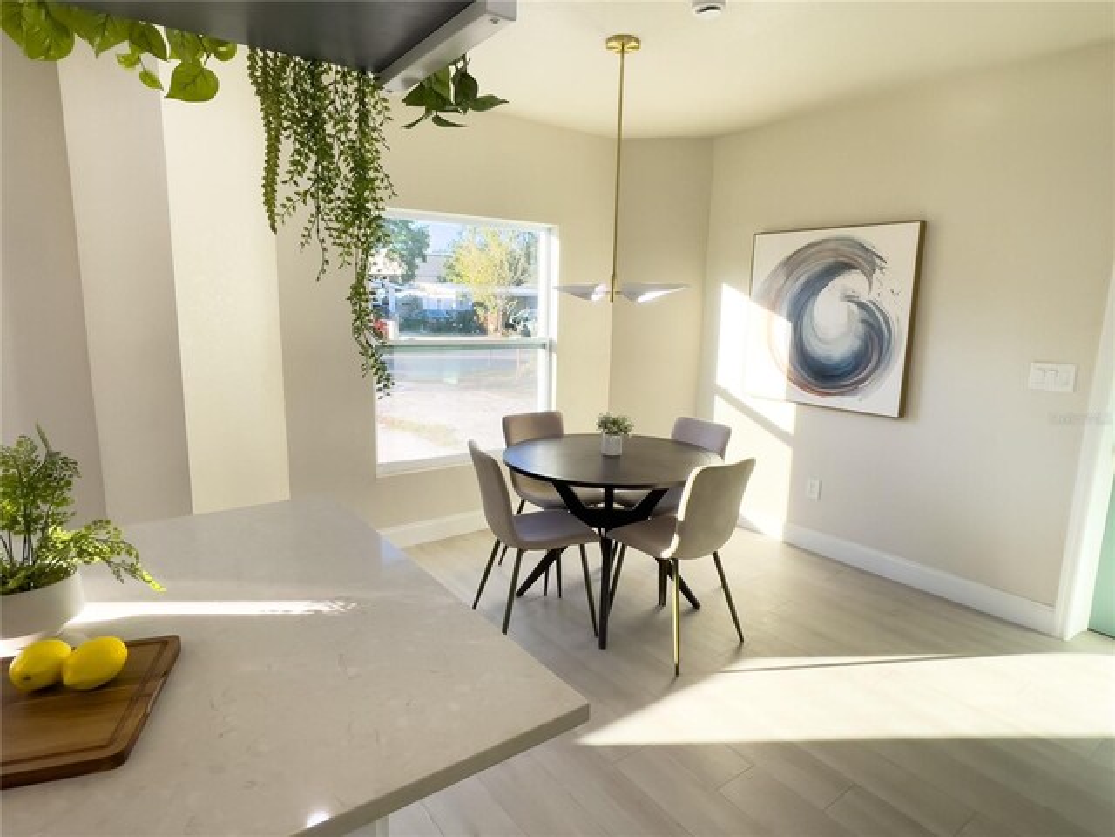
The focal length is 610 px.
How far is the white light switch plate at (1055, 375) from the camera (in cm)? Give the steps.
Edge pixels: (1028, 375), (1076, 379)
Actual size ≈ 21.8 cm
Size in the image = √((1076 - 1028)² + (379 - 375)²) = 48 px
Distance = focal length × actual size / size in the image = 610 × 21.8 / 48 = 277.0 cm
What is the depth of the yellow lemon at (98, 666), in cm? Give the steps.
Edge pixels: (61, 677), (128, 649)
Actual size ≈ 10.4 cm
Size in the image = √((128 - 61)² + (677 - 649)²) = 73 px
Distance = focal length × actual size / size in the image = 610 × 10.4 / 73 = 86.9 cm
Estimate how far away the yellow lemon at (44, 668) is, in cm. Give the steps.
Edge pixels: (10, 682), (71, 647)
Actual size ≈ 9.9 cm
Size in the image = √((71 - 10)² + (682 - 647)²) = 70 px
Distance = focal length × actual size / size in the image = 610 × 9.9 / 70 = 86.3 cm
